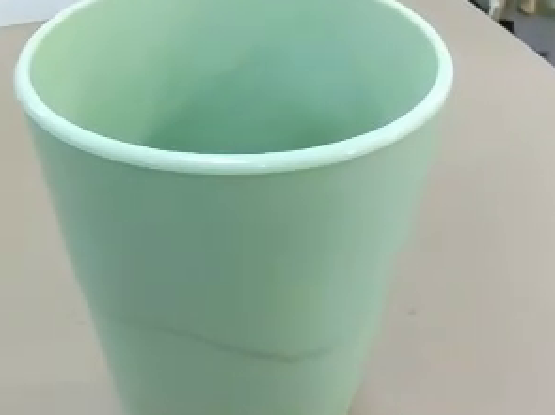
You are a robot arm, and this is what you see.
[INFO] viewer distance to the point at (x=490, y=355): 28 cm
[INFO] the point at (x=15, y=166) camera range: 37 cm
[INFO] the point at (x=106, y=183) / the point at (x=550, y=136) distance: 36 cm
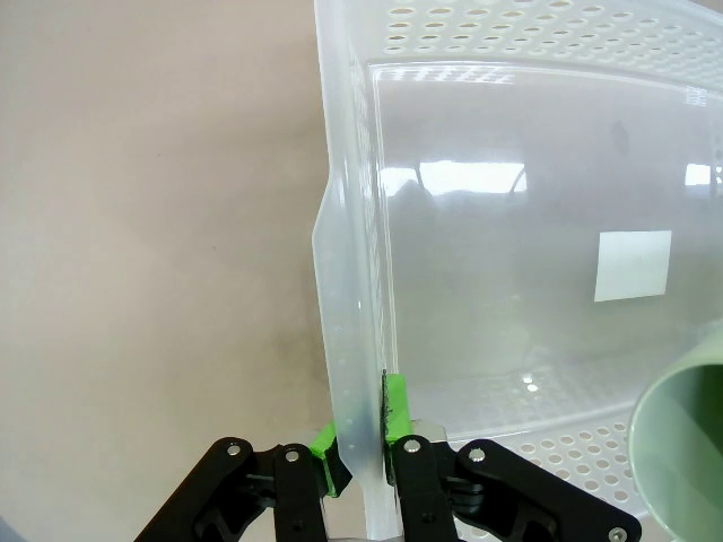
[INFO] viewer distance to the point at (x=708, y=280): 18 cm
[INFO] the point at (x=525, y=359) camera range: 19 cm
[INFO] the point at (x=708, y=280) / the point at (x=282, y=384) distance: 25 cm
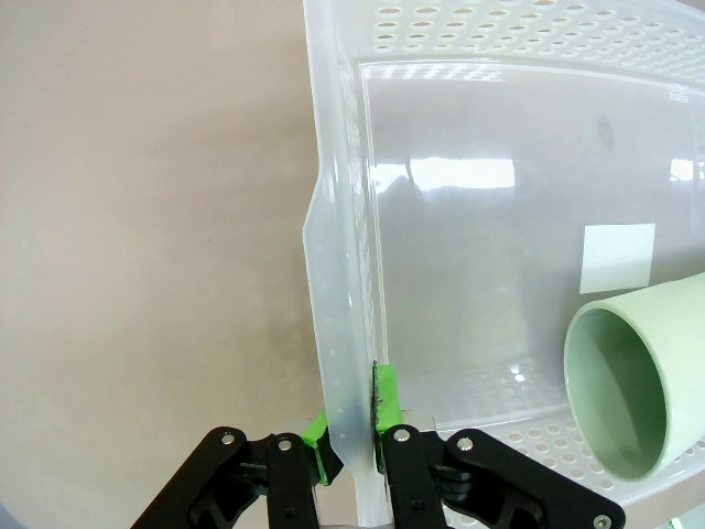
[INFO] viewer distance to the point at (x=477, y=400): 20 cm
[INFO] the point at (x=559, y=393) camera range: 20 cm
[INFO] the point at (x=673, y=254) / the point at (x=559, y=393) distance: 11 cm
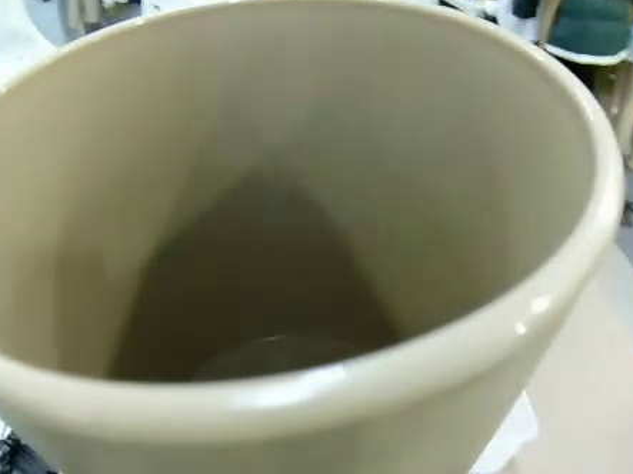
[INFO] viewer distance to the point at (x=560, y=6): 154 cm
[INFO] the point at (x=569, y=429) camera range: 42 cm
[INFO] the point at (x=559, y=54) / the point at (x=586, y=464) distance: 160 cm
